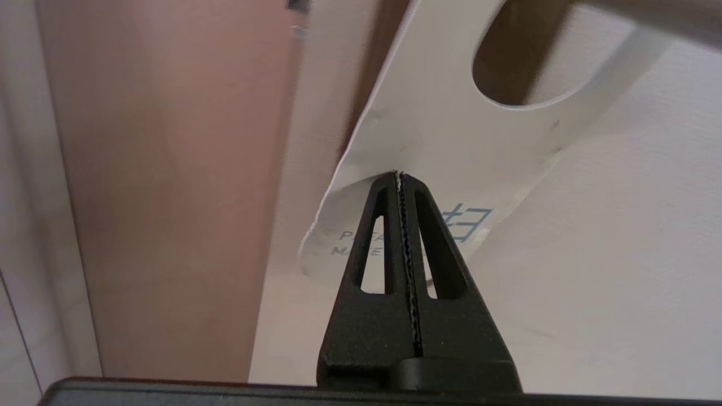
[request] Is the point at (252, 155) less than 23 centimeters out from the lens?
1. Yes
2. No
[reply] 2
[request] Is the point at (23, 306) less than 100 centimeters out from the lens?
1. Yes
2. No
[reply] 1
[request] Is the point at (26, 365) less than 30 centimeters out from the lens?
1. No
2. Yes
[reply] 1
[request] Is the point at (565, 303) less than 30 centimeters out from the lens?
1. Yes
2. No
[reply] 1
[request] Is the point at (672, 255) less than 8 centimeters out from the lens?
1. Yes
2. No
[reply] 2
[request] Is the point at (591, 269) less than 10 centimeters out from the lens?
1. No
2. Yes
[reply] 1
